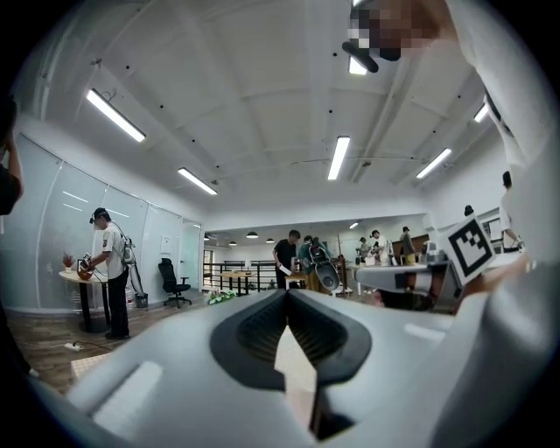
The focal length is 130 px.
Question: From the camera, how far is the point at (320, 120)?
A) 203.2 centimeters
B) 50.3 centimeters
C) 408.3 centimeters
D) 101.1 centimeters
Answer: A

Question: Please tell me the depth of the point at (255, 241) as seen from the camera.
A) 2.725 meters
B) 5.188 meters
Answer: B

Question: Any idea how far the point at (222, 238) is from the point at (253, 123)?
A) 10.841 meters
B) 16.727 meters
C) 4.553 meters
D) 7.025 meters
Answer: C

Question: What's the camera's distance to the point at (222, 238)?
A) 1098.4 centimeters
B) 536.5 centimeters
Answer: B

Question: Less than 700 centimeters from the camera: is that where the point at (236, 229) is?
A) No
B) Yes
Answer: B

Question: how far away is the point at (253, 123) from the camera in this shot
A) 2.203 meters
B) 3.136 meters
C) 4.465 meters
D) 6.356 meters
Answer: A

